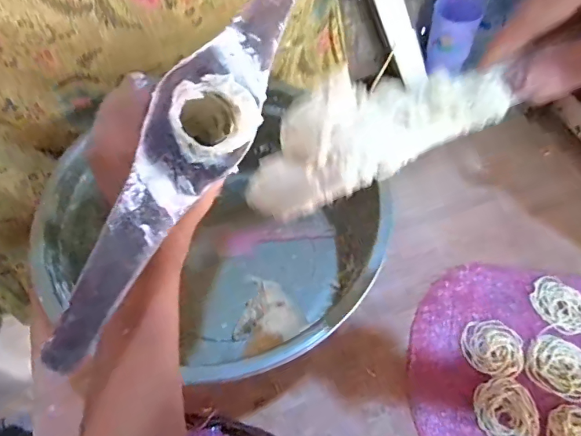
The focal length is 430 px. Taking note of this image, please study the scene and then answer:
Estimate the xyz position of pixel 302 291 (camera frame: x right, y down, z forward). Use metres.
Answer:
(0.018, 0.106, 0.624)

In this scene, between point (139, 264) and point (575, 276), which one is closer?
point (139, 264)

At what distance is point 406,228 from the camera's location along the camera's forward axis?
0.658 m

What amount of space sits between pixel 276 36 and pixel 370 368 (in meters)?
0.426

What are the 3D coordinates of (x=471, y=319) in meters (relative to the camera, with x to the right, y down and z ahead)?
(0.251, 0.140, 0.596)

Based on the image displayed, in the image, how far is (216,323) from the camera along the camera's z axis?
599 mm

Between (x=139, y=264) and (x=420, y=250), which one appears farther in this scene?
(x=420, y=250)

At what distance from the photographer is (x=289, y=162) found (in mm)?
231

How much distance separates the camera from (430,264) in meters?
0.638

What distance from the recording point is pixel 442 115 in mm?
218

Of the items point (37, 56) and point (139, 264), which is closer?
point (139, 264)

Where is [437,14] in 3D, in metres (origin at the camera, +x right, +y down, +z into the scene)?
(0.282, -0.389, 0.822)

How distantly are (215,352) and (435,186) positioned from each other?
0.427m

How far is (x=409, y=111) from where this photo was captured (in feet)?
0.709

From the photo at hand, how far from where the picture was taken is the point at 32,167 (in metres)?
0.644

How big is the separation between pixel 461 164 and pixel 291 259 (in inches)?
13.28

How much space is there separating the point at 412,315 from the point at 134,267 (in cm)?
45.2

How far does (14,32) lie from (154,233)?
425 mm

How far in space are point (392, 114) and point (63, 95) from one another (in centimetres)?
54.2

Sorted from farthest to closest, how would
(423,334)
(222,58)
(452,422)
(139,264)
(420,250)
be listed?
(420,250)
(423,334)
(452,422)
(222,58)
(139,264)

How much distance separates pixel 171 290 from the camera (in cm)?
32.1

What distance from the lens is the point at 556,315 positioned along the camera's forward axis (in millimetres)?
583

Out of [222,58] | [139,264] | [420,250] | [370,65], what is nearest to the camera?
[139,264]
